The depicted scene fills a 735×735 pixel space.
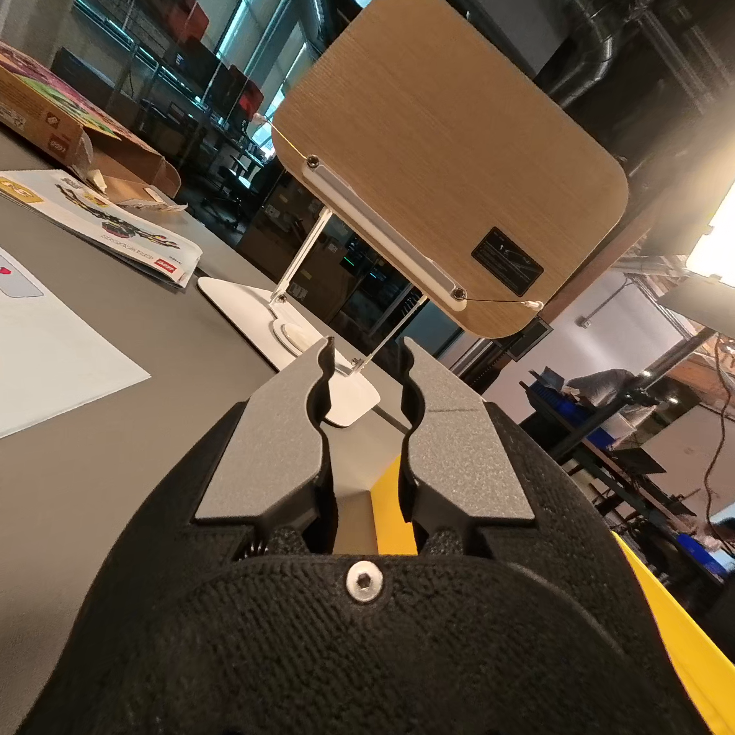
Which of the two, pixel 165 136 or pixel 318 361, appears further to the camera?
pixel 165 136

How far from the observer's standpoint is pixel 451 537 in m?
0.06

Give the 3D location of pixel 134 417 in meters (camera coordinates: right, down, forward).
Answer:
(-0.123, 0.026, 0.163)

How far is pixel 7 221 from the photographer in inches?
8.10

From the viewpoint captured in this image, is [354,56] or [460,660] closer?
[460,660]

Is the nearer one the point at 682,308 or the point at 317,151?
the point at 317,151

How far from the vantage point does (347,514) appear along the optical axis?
21.6 cm

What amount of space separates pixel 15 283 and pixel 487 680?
0.26m

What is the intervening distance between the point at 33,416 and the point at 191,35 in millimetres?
4506

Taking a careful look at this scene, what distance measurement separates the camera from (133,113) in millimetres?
2826

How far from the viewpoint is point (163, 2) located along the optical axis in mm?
2625

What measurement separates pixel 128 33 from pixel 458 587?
4001mm

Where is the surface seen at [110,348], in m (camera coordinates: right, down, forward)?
(-0.154, -0.012, 0.184)

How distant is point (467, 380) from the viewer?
2.50 m

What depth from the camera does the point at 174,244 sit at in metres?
0.32

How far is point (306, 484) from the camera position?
70mm

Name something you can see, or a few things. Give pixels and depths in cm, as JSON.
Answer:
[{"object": "white stand", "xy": [437, 159], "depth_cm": 31.8}, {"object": "instruction booklet", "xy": [119, 231], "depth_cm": 28.3}, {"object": "grey table", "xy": [119, 417], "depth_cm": 15.8}, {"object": "white sheet", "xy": [48, 338], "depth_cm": 16.1}, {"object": "open cardboard box", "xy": [79, 131], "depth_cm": 29.3}]

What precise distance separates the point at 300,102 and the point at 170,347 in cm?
28.2
